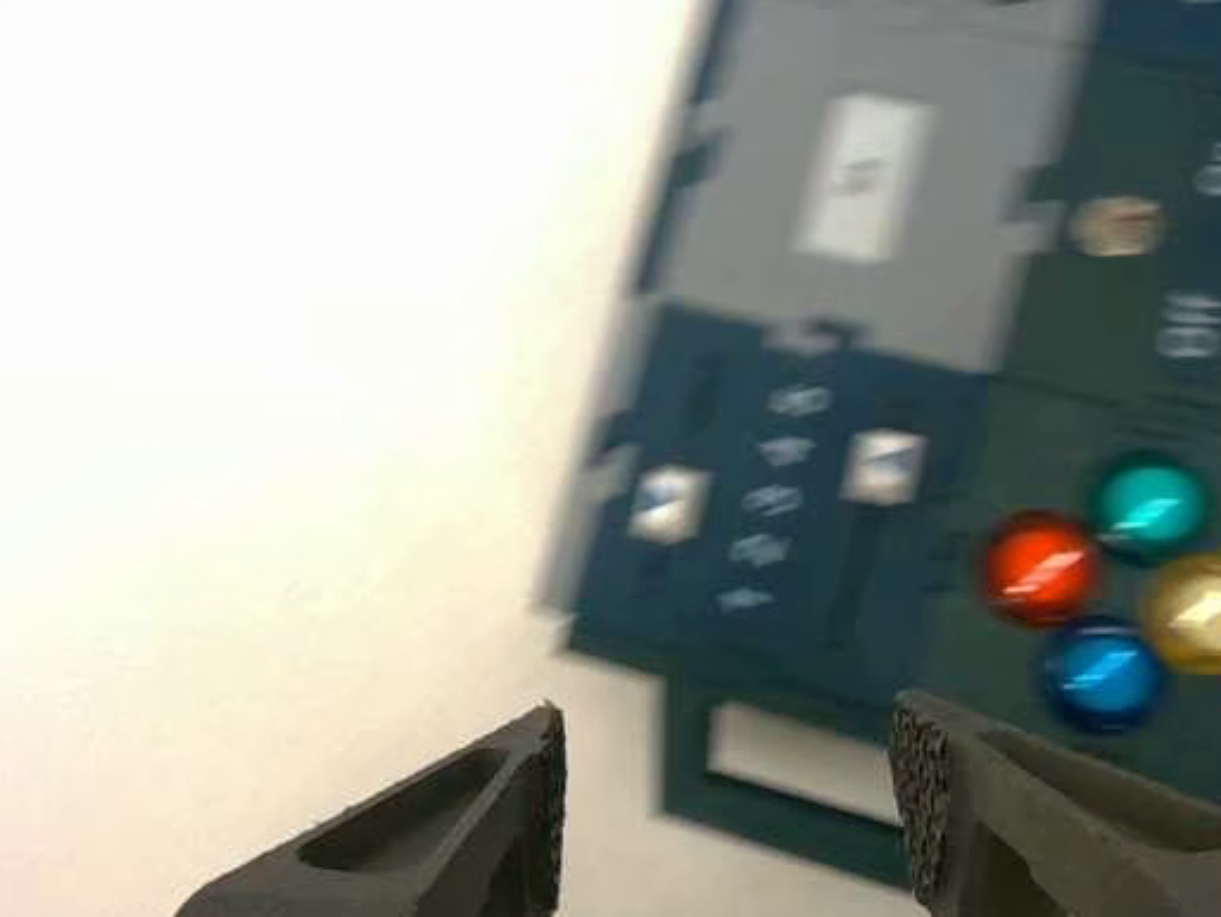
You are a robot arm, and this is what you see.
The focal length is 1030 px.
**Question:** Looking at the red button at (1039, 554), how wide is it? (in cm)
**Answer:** 2.9

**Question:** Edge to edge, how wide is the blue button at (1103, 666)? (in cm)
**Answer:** 3.0

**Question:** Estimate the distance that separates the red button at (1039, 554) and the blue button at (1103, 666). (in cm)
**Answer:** 3.3

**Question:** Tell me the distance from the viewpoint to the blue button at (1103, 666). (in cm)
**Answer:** 26.9

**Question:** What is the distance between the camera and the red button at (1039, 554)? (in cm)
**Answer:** 27.4

